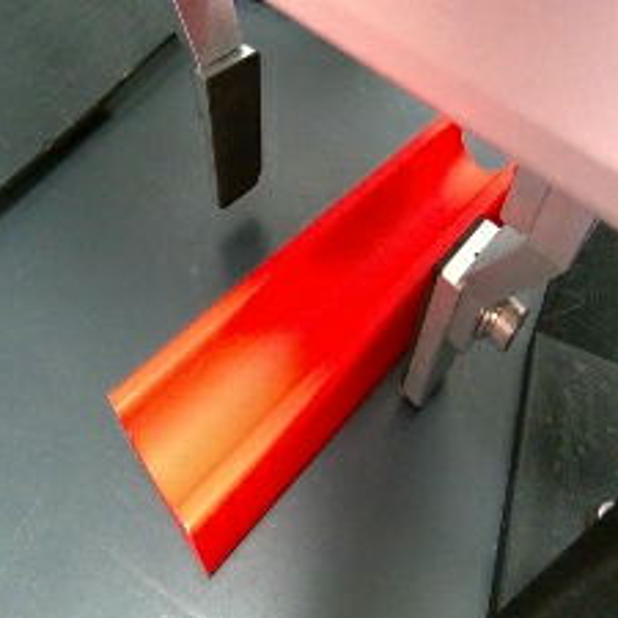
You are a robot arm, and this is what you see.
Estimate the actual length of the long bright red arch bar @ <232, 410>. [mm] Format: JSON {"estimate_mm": 147}
